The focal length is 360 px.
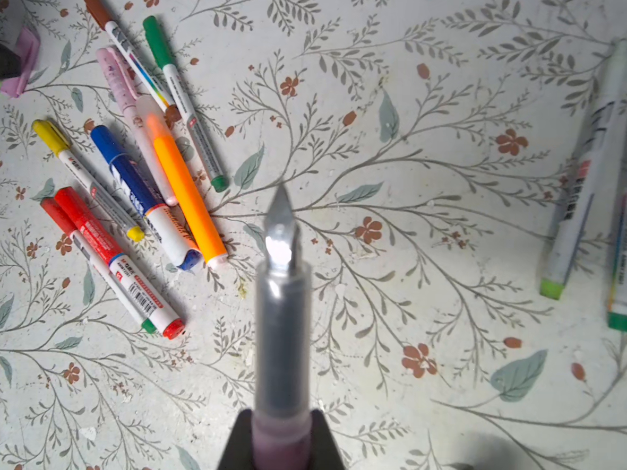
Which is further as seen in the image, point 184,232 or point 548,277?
point 184,232

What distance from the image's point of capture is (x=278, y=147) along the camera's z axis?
240 mm

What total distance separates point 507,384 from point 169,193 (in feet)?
0.771

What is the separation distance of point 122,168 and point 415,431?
9.80 inches

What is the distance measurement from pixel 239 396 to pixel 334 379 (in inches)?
2.58

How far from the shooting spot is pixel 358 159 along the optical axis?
0.228 meters

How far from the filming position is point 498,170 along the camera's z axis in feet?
0.689

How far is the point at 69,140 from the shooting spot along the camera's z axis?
281 mm

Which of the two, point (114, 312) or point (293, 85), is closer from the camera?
point (293, 85)

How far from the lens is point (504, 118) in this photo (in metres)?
0.211

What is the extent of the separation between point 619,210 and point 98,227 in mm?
325

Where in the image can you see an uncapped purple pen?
(283, 313)

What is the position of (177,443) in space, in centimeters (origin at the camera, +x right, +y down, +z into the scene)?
(-9.6, 13.6, 24.4)

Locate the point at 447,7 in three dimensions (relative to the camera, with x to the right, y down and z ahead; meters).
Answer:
(0.080, -0.129, 0.221)

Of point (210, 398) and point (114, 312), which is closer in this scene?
point (210, 398)

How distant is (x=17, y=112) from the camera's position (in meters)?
0.297

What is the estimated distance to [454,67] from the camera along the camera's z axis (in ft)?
0.716

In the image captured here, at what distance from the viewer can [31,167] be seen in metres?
0.289
